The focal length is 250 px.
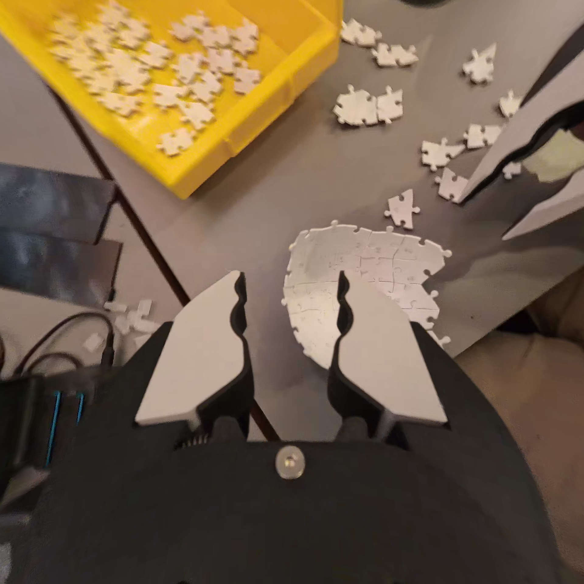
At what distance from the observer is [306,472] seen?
0.048m

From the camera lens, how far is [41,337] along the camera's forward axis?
0.837 ft

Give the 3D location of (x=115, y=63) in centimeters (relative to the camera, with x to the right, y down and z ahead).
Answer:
(-19.2, -24.9, 26.6)

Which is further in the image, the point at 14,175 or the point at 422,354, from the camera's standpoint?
the point at 14,175

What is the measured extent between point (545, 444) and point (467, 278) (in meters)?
0.194

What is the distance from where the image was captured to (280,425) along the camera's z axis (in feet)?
0.756

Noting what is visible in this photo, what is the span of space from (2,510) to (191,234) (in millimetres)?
267

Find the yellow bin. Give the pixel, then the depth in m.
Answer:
[240,132], 0.217 m

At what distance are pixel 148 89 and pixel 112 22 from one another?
9.0 cm

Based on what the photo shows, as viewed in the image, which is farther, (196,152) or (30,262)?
(30,262)

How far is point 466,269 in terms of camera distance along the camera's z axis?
9.39 inches

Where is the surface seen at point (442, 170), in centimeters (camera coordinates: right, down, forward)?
(15.3, -12.4, 25.0)

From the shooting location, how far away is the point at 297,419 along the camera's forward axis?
0.231 metres

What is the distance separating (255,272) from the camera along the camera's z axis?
246 millimetres

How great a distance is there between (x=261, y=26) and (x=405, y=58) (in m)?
0.159

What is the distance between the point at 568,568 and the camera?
0.863 ft

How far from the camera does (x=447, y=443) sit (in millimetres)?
55

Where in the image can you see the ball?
(363, 268)

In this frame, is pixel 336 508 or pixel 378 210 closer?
pixel 336 508
